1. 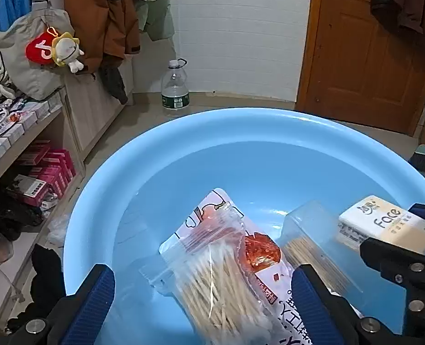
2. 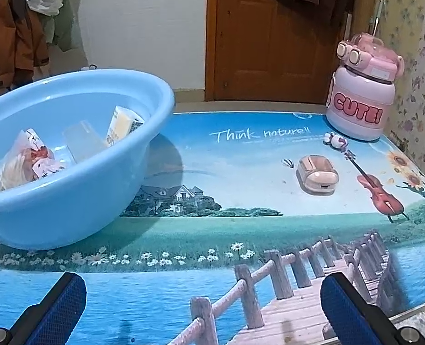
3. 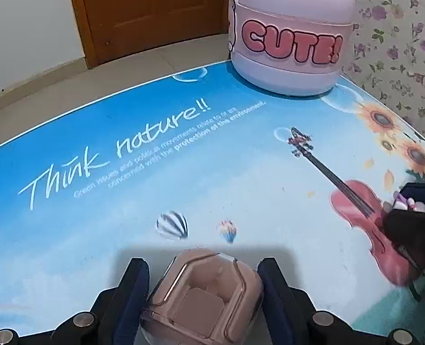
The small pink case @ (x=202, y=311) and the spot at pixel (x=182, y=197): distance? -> 7.4 centimetres.
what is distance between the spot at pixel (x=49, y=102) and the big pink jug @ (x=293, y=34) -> 131.8 centimetres.
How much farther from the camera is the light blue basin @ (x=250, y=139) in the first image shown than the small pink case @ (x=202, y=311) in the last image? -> 15.7 centimetres.
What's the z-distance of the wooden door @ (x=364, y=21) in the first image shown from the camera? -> 119.8 centimetres.
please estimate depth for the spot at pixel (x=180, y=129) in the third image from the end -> 22.2 centimetres.
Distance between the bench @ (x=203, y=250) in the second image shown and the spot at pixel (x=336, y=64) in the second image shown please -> 184.0 centimetres.
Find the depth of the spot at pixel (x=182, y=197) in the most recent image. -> 15.4 centimetres.
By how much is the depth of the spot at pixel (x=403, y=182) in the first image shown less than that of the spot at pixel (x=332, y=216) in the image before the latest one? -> 6.9 centimetres.
